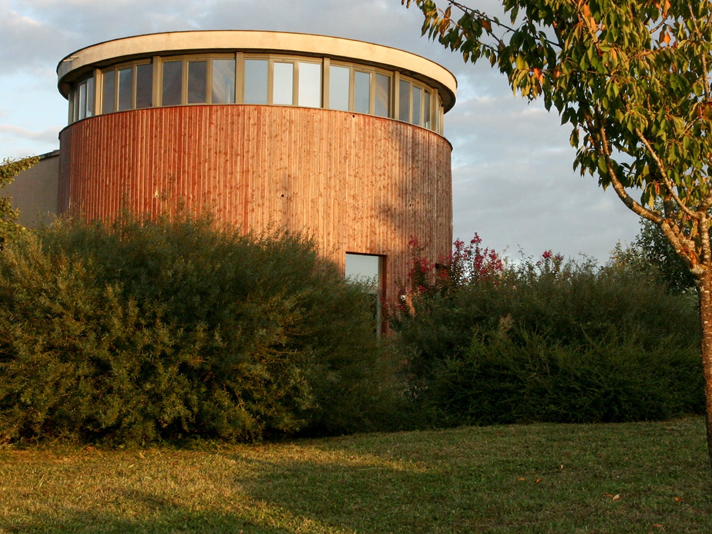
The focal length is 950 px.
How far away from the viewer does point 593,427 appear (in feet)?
42.0

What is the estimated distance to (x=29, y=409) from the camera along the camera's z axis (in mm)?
11715

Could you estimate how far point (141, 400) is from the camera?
456 inches

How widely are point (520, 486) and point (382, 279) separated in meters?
13.5

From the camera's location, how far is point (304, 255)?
13.7 meters

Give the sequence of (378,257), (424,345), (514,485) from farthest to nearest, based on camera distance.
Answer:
(378,257) → (424,345) → (514,485)

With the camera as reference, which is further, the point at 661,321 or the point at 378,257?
the point at 378,257

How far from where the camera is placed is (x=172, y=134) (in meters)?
21.3

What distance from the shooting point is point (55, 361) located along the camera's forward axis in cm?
1147

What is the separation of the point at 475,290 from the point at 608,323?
7.95ft

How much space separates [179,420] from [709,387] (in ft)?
27.1

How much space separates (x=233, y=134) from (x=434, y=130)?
5.30 m

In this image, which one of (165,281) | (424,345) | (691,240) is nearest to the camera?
(691,240)

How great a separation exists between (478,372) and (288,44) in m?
9.71

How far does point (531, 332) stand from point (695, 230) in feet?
31.6

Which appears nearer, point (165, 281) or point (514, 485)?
point (514, 485)

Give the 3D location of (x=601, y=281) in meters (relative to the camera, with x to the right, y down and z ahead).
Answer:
(4.35, 0.25, 16.55)

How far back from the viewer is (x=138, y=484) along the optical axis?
9.16 m

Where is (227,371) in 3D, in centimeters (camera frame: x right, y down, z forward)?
(-160, 131, 1205)

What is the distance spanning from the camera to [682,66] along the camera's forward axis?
5972 millimetres

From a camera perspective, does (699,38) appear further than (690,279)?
No

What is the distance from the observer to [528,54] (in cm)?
623

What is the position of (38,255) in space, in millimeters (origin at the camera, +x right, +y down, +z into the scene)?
(-3858, -133, 11967)
